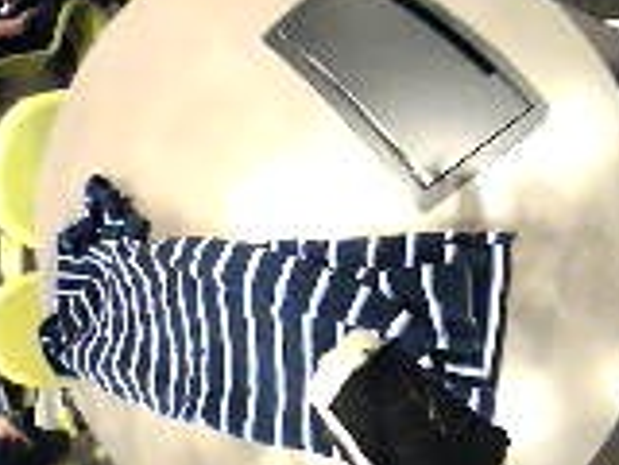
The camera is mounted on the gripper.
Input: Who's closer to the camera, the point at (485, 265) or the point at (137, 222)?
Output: point at (485, 265)
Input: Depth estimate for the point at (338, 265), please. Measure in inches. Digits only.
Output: 8.8
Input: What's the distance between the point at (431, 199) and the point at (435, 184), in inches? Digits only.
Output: 0.5
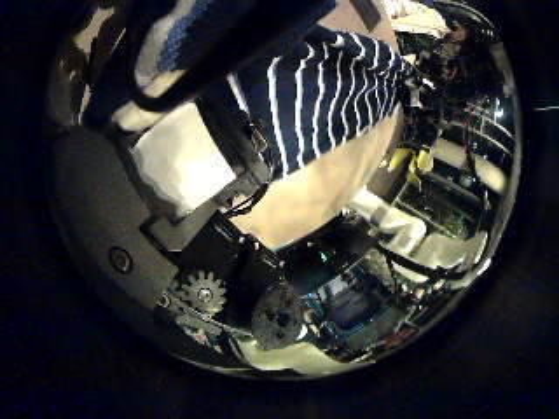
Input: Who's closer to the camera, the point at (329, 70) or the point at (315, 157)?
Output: point at (329, 70)
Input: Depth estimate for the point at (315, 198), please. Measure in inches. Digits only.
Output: 11.3
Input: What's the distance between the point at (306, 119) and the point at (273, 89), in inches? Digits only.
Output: 2.9
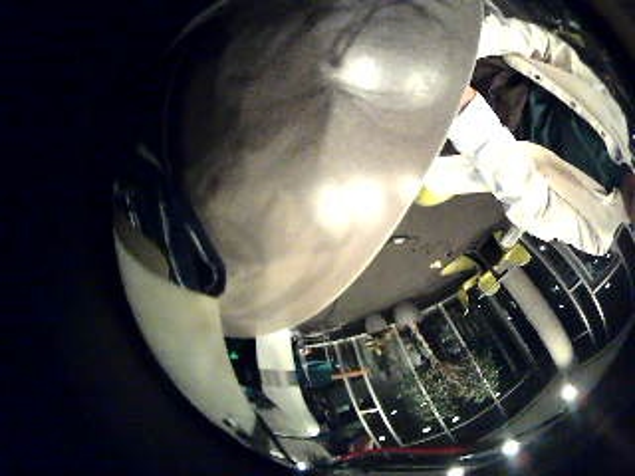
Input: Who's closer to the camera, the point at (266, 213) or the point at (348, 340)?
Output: point at (266, 213)
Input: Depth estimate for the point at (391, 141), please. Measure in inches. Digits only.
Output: 2.7
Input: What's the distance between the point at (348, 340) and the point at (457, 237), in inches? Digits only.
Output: 130.8
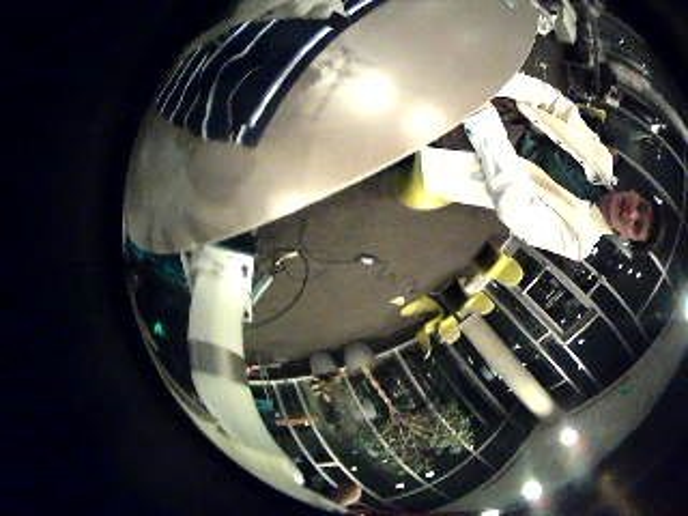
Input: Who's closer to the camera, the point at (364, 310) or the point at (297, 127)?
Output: point at (297, 127)
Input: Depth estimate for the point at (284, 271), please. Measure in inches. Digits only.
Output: 37.2
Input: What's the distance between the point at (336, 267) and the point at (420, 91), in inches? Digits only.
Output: 51.6
